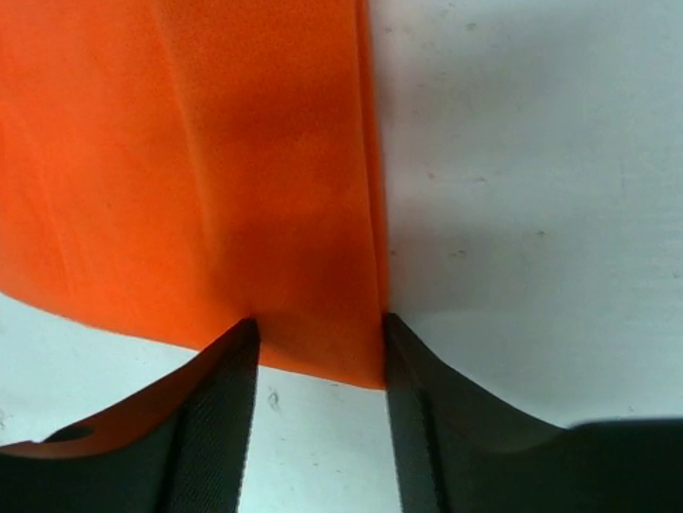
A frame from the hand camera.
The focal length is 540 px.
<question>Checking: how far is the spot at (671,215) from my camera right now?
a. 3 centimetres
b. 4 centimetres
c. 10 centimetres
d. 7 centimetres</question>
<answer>c. 10 centimetres</answer>
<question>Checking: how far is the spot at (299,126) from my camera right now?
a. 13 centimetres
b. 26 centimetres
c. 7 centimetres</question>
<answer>a. 13 centimetres</answer>
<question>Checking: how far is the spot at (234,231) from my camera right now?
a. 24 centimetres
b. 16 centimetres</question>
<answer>b. 16 centimetres</answer>
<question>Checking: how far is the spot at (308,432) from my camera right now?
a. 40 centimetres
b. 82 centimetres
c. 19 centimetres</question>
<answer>c. 19 centimetres</answer>
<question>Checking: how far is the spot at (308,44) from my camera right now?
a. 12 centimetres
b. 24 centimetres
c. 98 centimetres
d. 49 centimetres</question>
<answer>a. 12 centimetres</answer>
